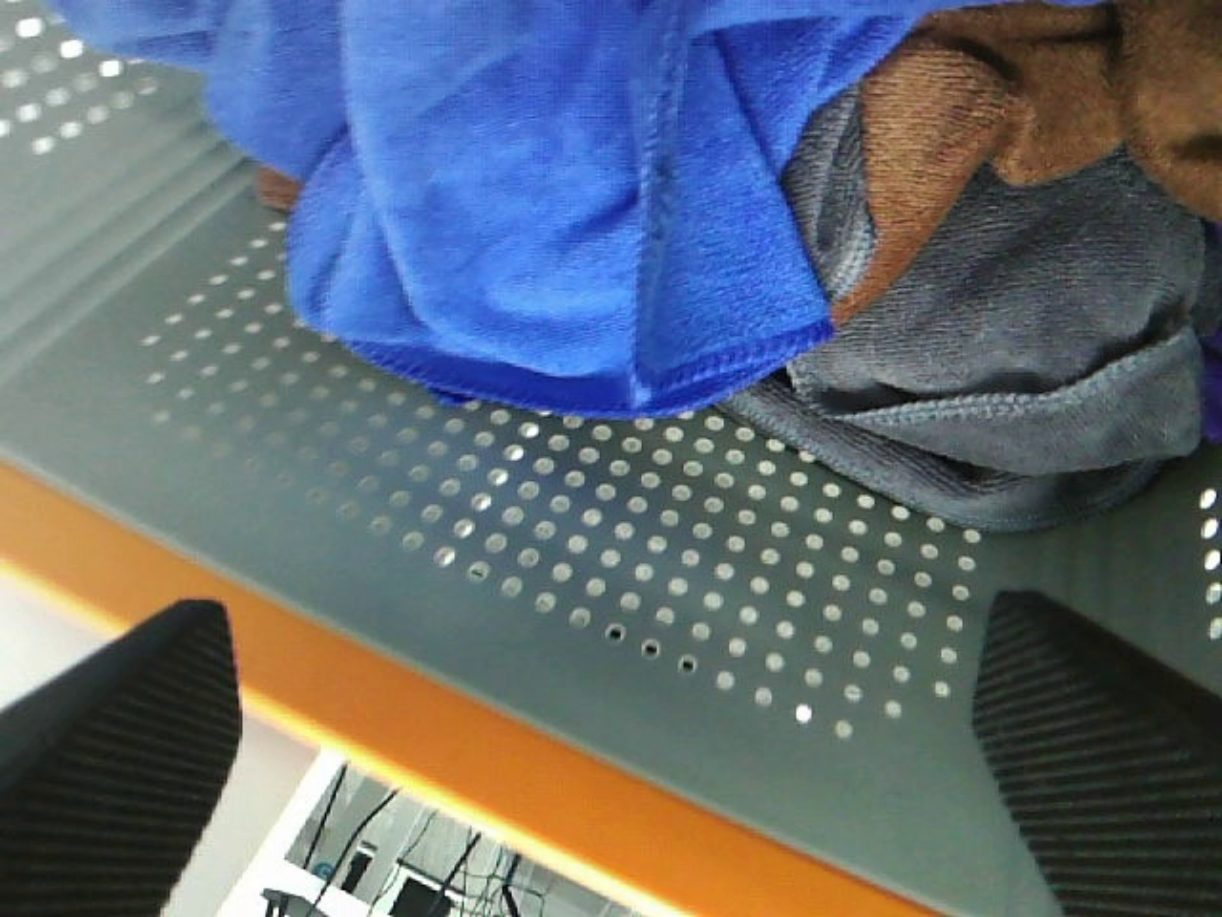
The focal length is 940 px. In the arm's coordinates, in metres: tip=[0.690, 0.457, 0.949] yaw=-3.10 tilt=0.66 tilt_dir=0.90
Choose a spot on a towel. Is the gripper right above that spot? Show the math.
Towel: at (556, 213)
Spot straight below the gripper: (915, 98)
Error right in the picture ≈ -0.081 m
Error up in the picture ≈ -0.044 m
Picture right, in the arm's axes = (cos(yaw), sin(yaw)) = (cos(-3.10), sin(-3.10)) = (-0.999, -0.042)
Picture up, in the arm's axes = (-sin(yaw), cos(yaw)) = (0.042, -0.999)
Move = error right · picture right + error up · picture up = -0.081 · (-0.999, -0.042) + (-0.044) · (0.042, -0.999) = (0.079, 0.047) m
Goal = tip + move = (0.690, 0.457) + (0.079, 0.047) = (0.769, 0.504) m
Length of the move = √(0.079² + 0.047²) = 0.092 m
Lined up (within 0.02 m)? 0.092 ≥ 0.02, so no
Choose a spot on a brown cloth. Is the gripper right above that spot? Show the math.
Brown cloth: at (1032, 98)
Spot straight below the gripper: (915, 98)
Error right in the picture ≈ 0.023 m
Error up in the picture ≈ 0.005 m
Picture right, in the arm's axes = (cos(yaw), sin(yaw)) = (cos(-3.10), sin(-3.10)) = (-0.999, -0.042)
Picture up, in the arm's axes = (-sin(yaw), cos(yaw)) = (0.042, -0.999)
Move = error right · picture right + error up · picture up = 0.023 · (-0.999, -0.042) + 0.005 · (0.042, -0.999) = (-0.023, -0.006) m
Goal = tip + move = (0.690, 0.457) + (-0.023, -0.006) = (0.667, 0.451) m
Length of the move = √((-0.023)² + (-0.006)²) = 0.024 m
Lined up (within 0.02 m)? 0.024 ≥ 0.02, so no
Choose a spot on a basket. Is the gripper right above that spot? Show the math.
Basket: at (631, 554)
Spot straight below the gripper: (915, 98)
Error right in the picture ≈ -0.033 m
Error up in the picture ≈ -0.112 m
Picture right, in the arm's axes = (cos(yaw), sin(yaw)) = (cos(-3.10), sin(-3.10)) = (-0.999, -0.042)
Picture up, in the arm's axes = (-sin(yaw), cos(yaw)) = (0.042, -0.999)
Move = error right · picture right + error up · picture up = -0.033 · (-0.999, -0.042) + (-0.112) · (0.042, -0.999) = (0.028, 0.113) m
Goal = tip + move = (0.690, 0.457) + (0.028, 0.113) = (0.718, 0.570) m
Length of the move = √(0.028² + 0.113²) = 0.116 m
Lined up (within 0.02 m)? 0.116 ≥ 0.02, so no
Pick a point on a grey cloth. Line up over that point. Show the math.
Grey cloth: at (1012, 383)
Spot straight below the gripper: (915, 98)
Error right in the picture ≈ 0.043 m
Error up in the picture ≈ -0.054 m
Picture right, in the arm's axes = (cos(yaw), sin(yaw)) = (cos(-3.10), sin(-3.10)) = (-0.999, -0.042)
Picture up, in the arm's axes = (-sin(yaw), cos(yaw)) = (0.042, -0.999)
Move = error right · picture right + error up · picture up = 0.043 · (-0.999, -0.042) + (-0.054) · (0.042, -0.999) = (-0.045, 0.052) m
Goal = tip + move = (0.690, 0.457) + (-0.045, 0.052) = (0.645, 0.509) m
Length of the move = √((-0.045)² + 0.052²) = 0.069 m
Lined up before the move (within 0.02 m)? 0.069 ≥ 0.02, so no
